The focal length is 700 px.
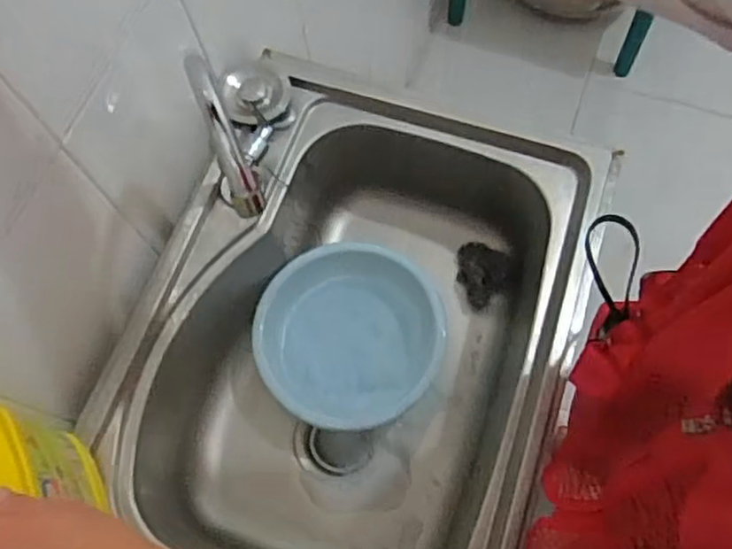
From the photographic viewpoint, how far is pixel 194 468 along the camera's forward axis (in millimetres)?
832

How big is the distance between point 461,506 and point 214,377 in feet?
1.10

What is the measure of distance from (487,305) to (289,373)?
264 mm

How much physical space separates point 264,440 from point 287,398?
0.240 ft

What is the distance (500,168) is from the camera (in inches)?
32.17

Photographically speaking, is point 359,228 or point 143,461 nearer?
point 143,461

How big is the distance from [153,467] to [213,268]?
9.82 inches

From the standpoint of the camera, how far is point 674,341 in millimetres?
366

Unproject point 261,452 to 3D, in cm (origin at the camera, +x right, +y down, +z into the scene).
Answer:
(-12.5, 21.4, 84.7)

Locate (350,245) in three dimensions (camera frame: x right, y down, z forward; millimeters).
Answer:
(-19, -35, 860)

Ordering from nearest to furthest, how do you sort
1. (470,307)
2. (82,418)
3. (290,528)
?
(82,418), (290,528), (470,307)

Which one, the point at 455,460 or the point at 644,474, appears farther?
the point at 455,460

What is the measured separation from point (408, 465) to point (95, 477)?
1.179ft

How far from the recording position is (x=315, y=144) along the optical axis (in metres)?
0.83

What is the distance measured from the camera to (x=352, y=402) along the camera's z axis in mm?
837

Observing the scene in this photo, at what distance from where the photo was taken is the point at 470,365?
0.88 meters

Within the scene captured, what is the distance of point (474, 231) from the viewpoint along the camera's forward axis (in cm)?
90.4

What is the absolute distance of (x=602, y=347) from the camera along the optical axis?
1.772 feet

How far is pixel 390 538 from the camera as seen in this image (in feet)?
2.61

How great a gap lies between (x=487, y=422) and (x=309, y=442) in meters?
0.22

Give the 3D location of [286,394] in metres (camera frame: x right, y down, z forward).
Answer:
(-0.093, 0.140, 0.823)

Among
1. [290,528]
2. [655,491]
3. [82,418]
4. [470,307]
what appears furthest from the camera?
[470,307]

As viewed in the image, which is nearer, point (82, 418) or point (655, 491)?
point (655, 491)
